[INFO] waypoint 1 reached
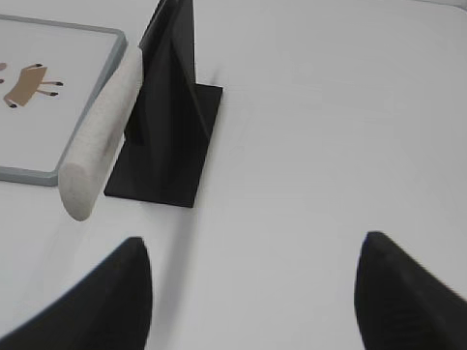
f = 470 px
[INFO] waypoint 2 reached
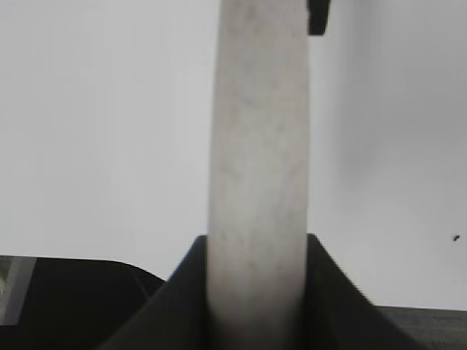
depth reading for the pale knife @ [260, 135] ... 8.1 centimetres
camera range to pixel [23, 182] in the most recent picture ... 27.2 centimetres
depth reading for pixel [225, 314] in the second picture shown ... 8.6 centimetres
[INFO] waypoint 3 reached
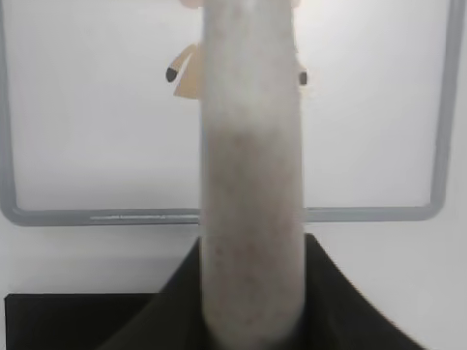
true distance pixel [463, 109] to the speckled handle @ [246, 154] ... 19.2 centimetres
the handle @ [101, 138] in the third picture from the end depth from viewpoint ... 26.4 centimetres
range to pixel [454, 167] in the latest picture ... 23.7 centimetres
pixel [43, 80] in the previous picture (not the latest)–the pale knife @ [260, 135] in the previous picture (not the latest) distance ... 19.1 centimetres
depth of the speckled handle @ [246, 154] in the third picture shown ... 7.8 centimetres
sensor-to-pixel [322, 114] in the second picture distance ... 23.5 centimetres
